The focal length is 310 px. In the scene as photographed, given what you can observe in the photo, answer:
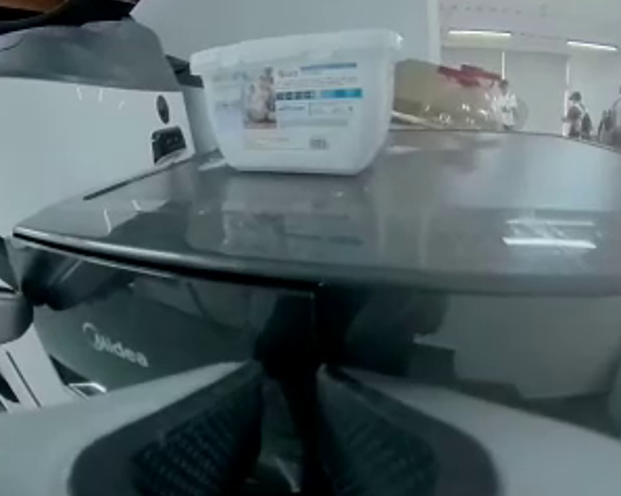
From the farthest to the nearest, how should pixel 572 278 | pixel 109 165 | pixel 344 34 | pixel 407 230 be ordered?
pixel 109 165, pixel 344 34, pixel 407 230, pixel 572 278

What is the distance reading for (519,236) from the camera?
0.394 ft

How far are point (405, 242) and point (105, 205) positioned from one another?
16.5 cm

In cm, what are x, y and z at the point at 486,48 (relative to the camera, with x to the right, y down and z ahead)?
(260.3, -282.6, 372.1)

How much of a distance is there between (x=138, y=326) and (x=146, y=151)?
0.421 metres

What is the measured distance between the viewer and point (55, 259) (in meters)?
0.130

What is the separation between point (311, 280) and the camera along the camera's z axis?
0.109m

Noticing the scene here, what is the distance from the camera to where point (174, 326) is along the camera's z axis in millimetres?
121

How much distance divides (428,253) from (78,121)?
44.2 cm

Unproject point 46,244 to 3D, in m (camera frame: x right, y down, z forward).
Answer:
(-0.135, 0.001, 0.132)

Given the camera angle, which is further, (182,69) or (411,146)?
(182,69)

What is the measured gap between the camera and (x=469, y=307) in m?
0.092

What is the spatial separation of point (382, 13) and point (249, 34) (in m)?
0.641

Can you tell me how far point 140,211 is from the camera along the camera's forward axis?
15.1cm

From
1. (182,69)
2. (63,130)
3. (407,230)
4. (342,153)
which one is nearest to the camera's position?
(407,230)

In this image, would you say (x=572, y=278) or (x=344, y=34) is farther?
(x=344, y=34)

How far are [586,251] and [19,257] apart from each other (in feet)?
0.888

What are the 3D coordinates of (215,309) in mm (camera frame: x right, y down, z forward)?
(-35, 23, 114)

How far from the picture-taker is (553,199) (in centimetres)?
14.2

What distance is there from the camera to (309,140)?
215 mm

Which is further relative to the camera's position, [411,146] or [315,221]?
[411,146]

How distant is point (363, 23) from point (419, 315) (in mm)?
1575

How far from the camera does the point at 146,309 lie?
123mm
